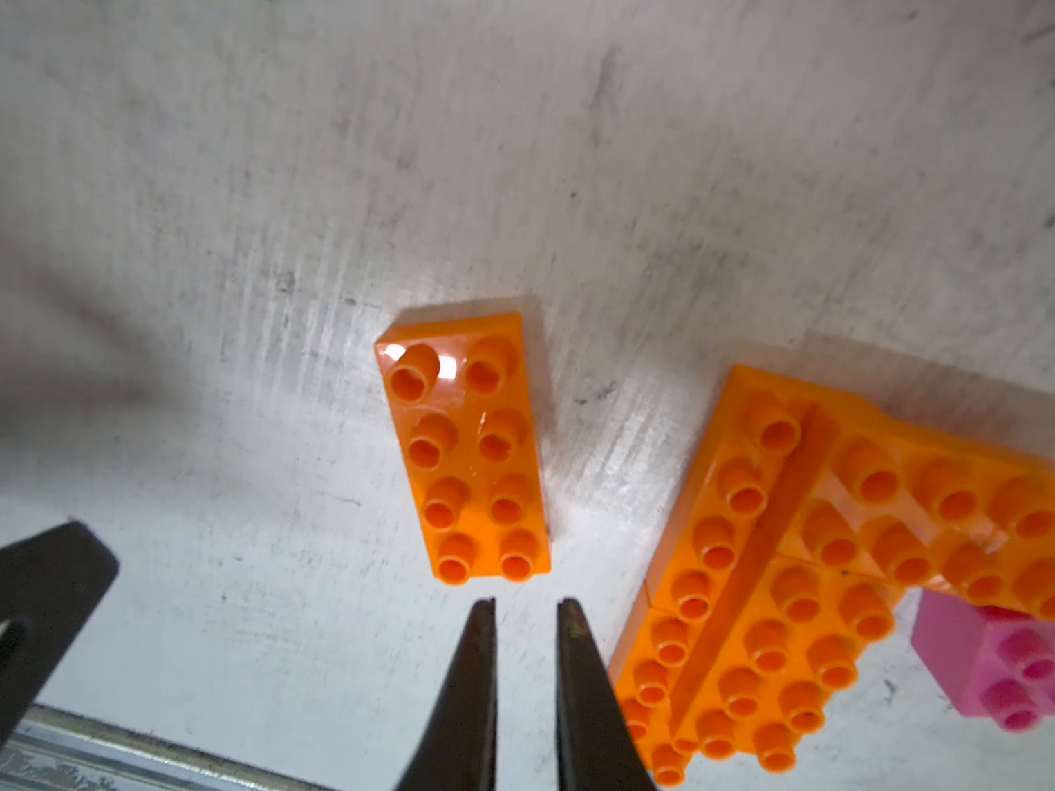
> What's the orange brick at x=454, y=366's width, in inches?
1.2
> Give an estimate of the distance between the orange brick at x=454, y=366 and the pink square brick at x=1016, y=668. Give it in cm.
14.3
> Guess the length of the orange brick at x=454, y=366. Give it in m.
0.061
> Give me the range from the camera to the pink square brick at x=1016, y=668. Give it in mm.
106
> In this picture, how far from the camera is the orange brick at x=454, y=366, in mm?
99
